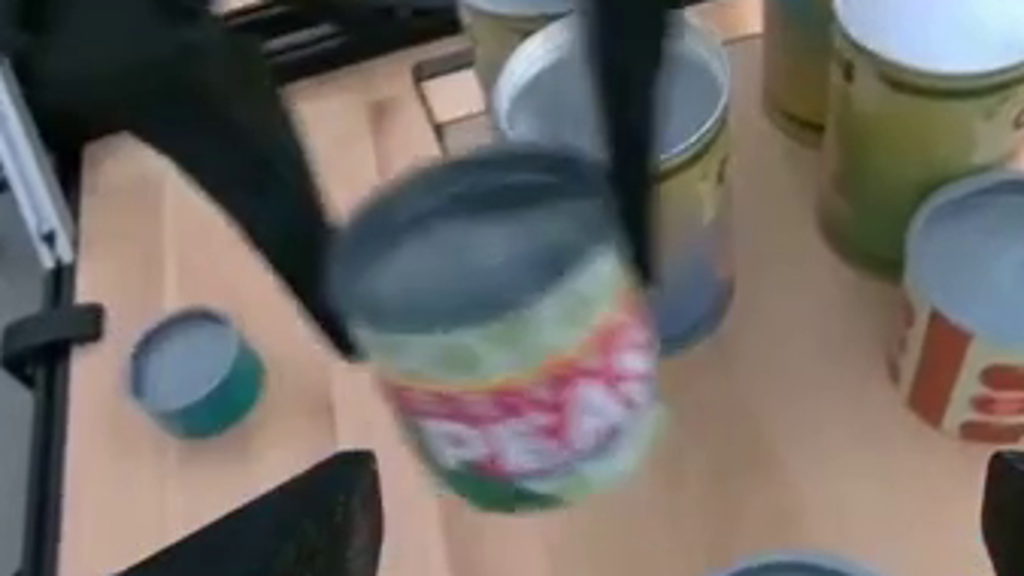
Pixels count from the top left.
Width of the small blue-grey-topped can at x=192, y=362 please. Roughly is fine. roughly 7 cm
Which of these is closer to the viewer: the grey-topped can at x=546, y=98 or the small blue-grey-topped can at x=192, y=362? the grey-topped can
